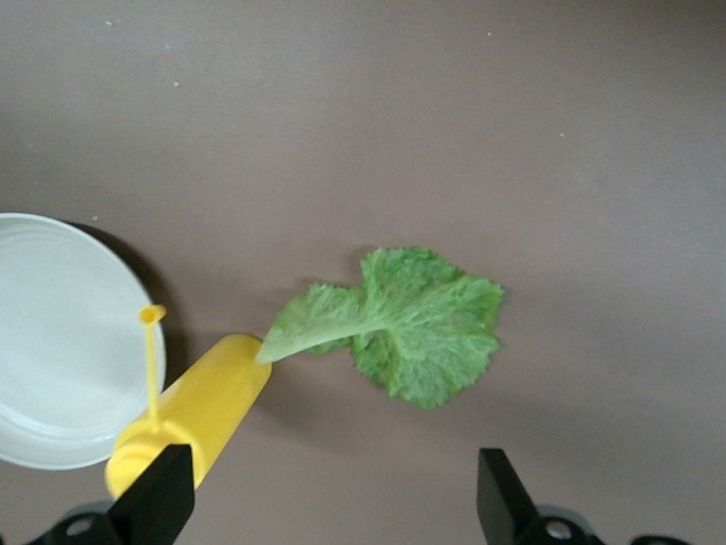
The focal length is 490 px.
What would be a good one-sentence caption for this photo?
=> A leafy green, a yellow bottle and a white plate lie on a plain brownish surface.
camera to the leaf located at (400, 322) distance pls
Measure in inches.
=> 13.4 inches
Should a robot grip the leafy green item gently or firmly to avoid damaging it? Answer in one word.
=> Gently
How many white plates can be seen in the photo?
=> One plate
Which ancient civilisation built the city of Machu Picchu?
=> The Inca
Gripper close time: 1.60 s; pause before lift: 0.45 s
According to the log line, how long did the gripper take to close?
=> 1.60 s
